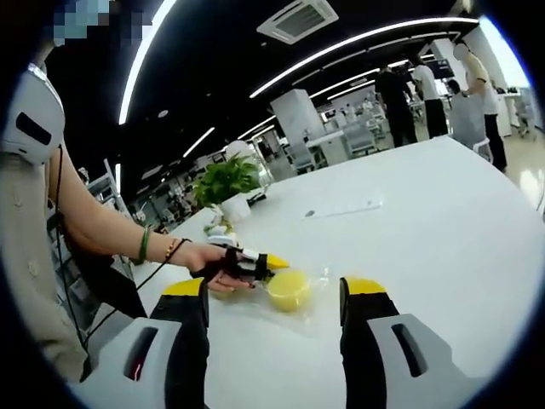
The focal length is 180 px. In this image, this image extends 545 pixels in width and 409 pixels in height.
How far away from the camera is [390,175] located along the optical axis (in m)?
0.562

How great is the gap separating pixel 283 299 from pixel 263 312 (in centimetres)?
6.5

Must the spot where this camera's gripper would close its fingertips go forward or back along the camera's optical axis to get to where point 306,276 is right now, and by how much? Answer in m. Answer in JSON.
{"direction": "forward", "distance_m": 0.170}

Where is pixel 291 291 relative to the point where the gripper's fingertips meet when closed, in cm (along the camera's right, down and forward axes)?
(1.9, 9.7, 14.9)

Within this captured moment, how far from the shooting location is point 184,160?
17.832 feet

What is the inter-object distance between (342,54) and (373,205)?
532.5cm

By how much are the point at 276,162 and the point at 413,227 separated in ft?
16.989

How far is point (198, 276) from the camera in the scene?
1.029 feet

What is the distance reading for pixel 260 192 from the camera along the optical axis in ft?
3.970

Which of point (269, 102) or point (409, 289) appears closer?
point (409, 289)

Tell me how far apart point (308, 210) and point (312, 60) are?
485.8 centimetres

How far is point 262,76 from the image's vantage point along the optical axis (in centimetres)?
338.1

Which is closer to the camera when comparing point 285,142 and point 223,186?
point 223,186

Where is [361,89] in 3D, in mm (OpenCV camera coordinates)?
(2929, -3727, 4640)

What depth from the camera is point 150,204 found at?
498.6 cm

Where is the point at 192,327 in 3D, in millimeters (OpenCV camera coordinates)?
(-37, 57, 60)

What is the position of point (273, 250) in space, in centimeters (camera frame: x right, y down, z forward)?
(0.0, 14.1, 51.0)

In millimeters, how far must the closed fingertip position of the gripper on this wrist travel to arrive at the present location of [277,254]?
365

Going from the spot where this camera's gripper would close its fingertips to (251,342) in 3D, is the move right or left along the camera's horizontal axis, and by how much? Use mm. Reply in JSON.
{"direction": "left", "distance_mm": 49}

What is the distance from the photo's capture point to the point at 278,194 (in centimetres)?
104.7

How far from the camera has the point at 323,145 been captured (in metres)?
3.117

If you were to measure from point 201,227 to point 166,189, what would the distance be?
512.4 cm

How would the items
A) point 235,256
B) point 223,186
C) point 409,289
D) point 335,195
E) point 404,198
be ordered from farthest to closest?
point 223,186
point 335,195
point 404,198
point 235,256
point 409,289

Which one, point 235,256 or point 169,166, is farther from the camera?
point 169,166

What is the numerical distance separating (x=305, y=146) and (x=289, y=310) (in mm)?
3511

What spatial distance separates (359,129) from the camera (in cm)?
271.5

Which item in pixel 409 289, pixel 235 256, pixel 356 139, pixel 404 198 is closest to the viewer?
pixel 409 289
